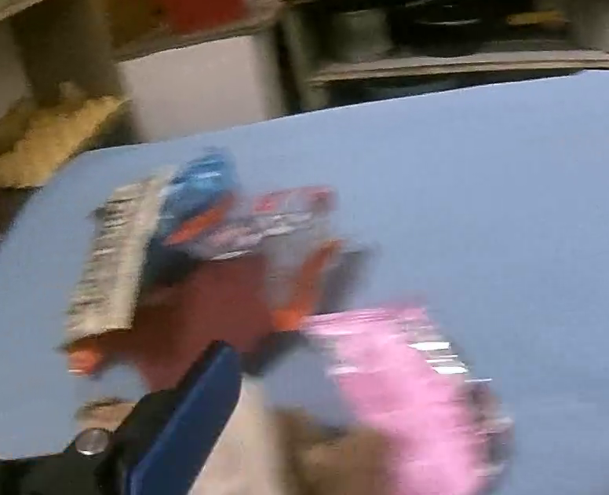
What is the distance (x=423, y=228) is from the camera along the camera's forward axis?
309 millimetres

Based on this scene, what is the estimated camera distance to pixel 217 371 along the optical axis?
0.10 m

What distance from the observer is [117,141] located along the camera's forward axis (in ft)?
3.05

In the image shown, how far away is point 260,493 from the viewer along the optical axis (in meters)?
0.16

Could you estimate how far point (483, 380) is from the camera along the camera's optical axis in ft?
0.71

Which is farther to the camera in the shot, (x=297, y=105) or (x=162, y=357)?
(x=297, y=105)

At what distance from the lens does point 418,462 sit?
0.552 ft

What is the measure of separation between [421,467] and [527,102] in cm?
36.3

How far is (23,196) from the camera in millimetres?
720

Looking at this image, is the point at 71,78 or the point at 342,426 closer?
the point at 342,426

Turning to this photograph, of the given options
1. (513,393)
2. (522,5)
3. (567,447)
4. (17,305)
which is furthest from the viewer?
(522,5)

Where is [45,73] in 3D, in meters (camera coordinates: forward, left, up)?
(0.912, 0.598, 0.351)

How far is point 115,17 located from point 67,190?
0.60 metres

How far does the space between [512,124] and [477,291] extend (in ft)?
0.65

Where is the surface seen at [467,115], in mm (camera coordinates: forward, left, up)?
(405, -144, 119)

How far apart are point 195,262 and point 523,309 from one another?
18.4 centimetres

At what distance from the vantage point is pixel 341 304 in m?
0.28

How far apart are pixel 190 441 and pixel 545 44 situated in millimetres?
1059

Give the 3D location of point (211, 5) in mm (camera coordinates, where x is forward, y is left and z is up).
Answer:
(852, 204, 456)

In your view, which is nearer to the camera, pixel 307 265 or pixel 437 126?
pixel 307 265

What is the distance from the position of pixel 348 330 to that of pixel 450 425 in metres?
0.07

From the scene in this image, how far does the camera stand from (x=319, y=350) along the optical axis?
25.7 cm

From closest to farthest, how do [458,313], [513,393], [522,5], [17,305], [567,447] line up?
[567,447] < [513,393] < [458,313] < [17,305] < [522,5]
